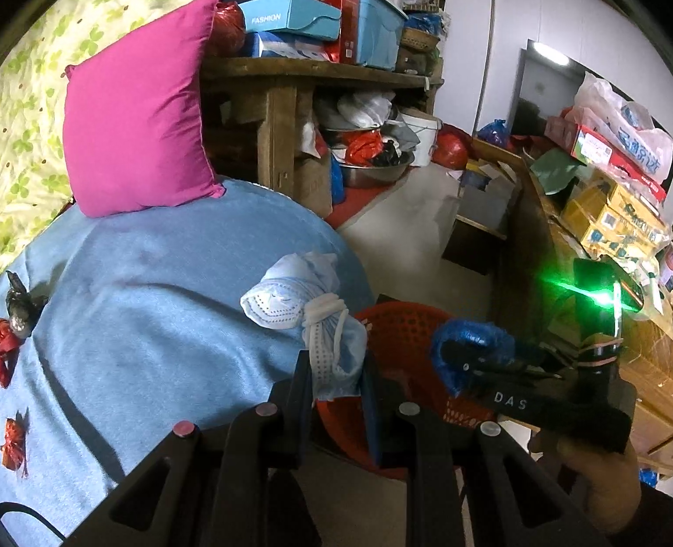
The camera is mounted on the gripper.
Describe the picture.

In a cluttered room, a black gripper holds a light blue and white bundle over a red basket, beside a blue-covered surface with a magenta pillow, while a hand holds another black device with a green light at right.

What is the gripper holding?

It is holding a bundled light blue and white cloth item that looks like a face mask or rolled socks.

I need to know which is nearer the camera, the cluttered wooden shelf at <316, 72> or the wooden cabinet at <553, 261>.

wooden cabinet

depth from camera for the magenta pillow at <136, 120>
(in millimetres) Just the number.

271

